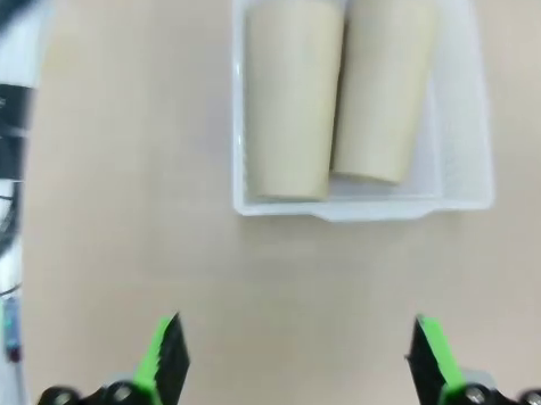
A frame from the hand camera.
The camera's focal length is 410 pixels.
Depth estimate for the surface at 468,308, please. (in centimeters)
=> 37.5
Need depth of the surface at 539,228 from the camera. (in centimeters)
=> 38.4
The surface at 361,120: less than 10 centimeters from camera? Reply YES or NO.
=> NO.
Please tell me the depth of the surface at 333,401 as seen from the camera. (in centimeters)
=> 36.3
What's the camera depth reading for the surface at 14,141 in centimeters?
=> 49.8
How much distance separates the camera from the surface at 505,340 in centimeters?
=> 37.3
What's the distance from my viewpoint to the surface at 524,109 in centimeters?
=> 39.3
